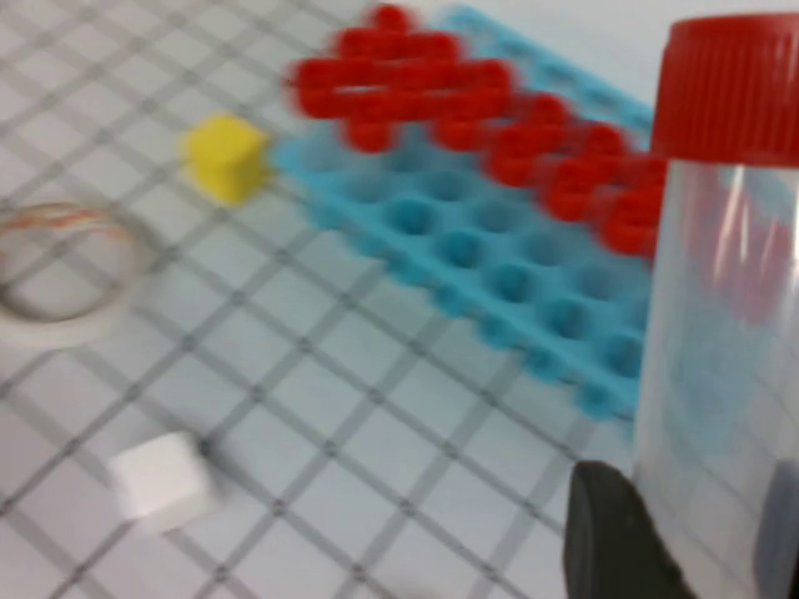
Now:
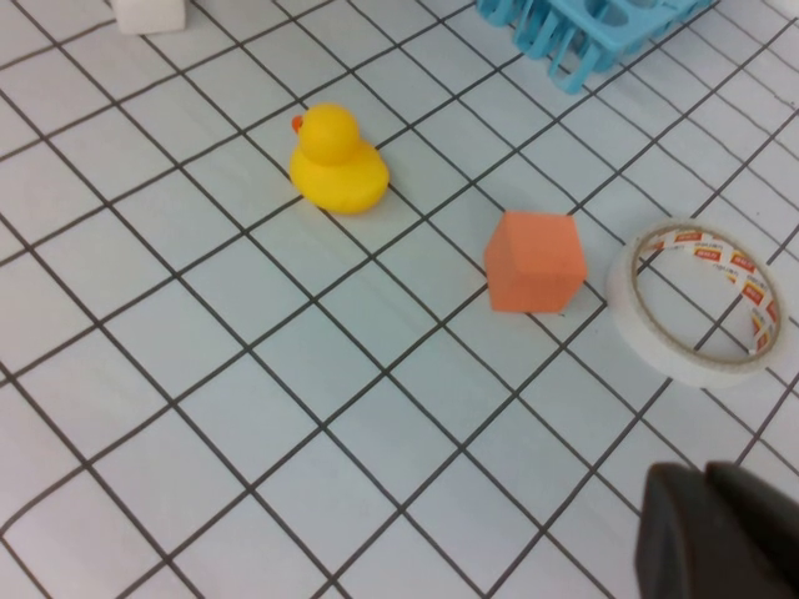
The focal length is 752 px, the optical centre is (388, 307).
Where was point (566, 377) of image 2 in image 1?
out of view
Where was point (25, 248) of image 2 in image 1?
out of view
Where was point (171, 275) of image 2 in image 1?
out of view
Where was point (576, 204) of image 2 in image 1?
out of view
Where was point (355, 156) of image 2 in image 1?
out of view
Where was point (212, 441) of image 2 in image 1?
out of view
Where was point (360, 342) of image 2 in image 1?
out of view
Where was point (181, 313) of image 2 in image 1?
out of view
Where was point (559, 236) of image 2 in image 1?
out of view
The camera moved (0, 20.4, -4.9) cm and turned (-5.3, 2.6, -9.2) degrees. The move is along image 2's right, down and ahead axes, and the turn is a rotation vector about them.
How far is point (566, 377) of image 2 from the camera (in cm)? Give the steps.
Match in image 1: out of view, so can't triangulate
Depth ≈ 37.0 cm
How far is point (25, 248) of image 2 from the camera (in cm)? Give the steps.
Match in image 1: out of view, so can't triangulate
Depth ≈ 33.9 cm
